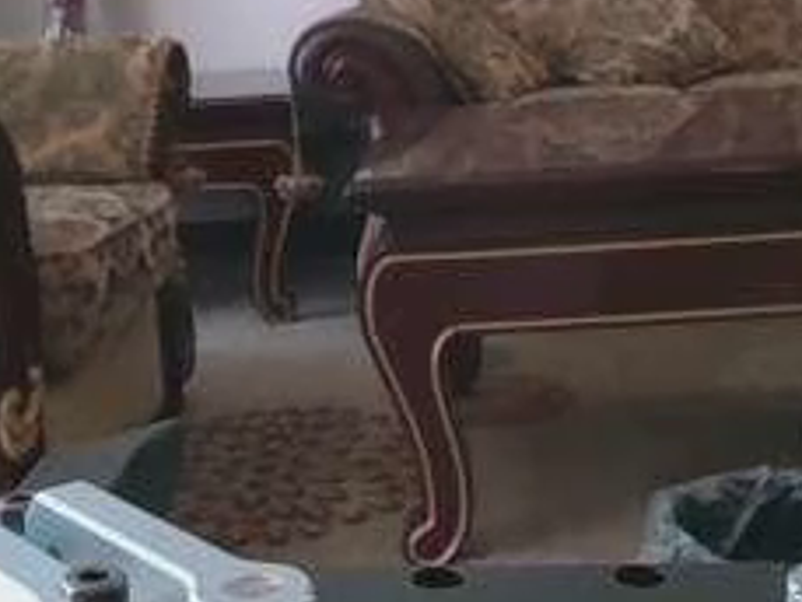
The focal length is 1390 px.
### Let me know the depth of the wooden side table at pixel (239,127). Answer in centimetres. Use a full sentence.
In camera coordinates, the wooden side table at pixel (239,127) has a depth of 295.2 cm.

